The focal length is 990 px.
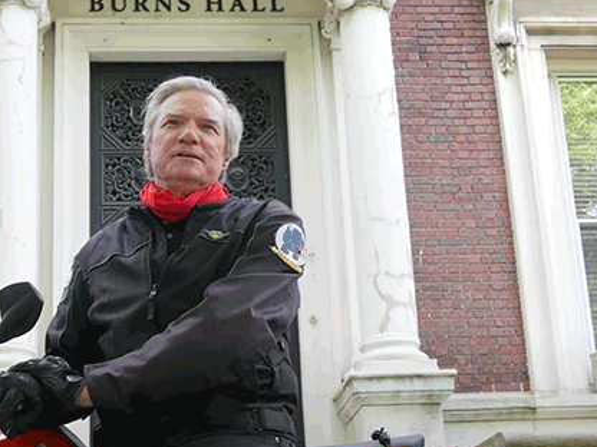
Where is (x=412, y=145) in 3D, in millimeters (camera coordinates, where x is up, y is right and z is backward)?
(612, 890, -7901)

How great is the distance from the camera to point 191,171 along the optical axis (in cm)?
243

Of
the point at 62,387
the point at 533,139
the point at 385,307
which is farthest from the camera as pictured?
the point at 533,139

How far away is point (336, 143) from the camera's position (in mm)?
7819

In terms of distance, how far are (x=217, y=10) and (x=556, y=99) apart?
294 cm

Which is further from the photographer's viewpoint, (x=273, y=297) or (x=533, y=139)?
(x=533, y=139)

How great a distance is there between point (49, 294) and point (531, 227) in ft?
12.2

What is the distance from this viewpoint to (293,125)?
26.2ft

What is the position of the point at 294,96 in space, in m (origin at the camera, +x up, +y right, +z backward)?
(1.02, -0.03, -8.07)

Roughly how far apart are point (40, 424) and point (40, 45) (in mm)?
6064

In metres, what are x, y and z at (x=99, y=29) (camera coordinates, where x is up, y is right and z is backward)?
(1.56, -1.59, -7.91)

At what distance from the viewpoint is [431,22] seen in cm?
830

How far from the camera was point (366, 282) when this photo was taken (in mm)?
6862

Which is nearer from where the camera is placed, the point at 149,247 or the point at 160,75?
the point at 149,247

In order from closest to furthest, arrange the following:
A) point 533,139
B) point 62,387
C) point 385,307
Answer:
point 62,387
point 385,307
point 533,139

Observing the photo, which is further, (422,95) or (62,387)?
(422,95)

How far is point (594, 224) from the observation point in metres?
8.29

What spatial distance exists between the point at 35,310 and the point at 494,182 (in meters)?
6.14

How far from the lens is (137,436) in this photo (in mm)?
2135

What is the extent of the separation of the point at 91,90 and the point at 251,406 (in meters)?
6.23

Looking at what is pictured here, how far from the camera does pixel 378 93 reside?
724 cm

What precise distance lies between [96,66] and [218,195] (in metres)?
5.89

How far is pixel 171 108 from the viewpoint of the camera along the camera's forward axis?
2.52 metres
